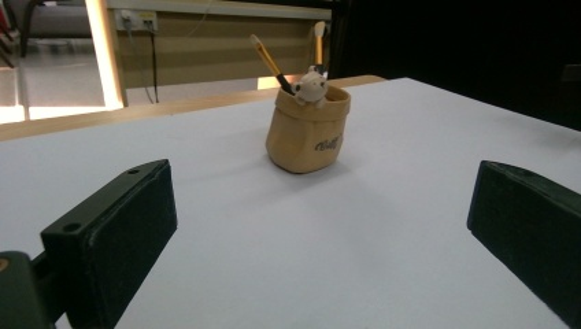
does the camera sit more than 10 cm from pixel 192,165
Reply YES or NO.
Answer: YES
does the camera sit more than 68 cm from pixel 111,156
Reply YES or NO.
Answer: NO
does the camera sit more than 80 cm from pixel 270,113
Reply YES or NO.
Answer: NO
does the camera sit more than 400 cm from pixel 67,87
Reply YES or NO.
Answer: NO
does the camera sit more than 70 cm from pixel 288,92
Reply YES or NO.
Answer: NO
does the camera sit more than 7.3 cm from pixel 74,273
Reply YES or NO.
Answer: NO
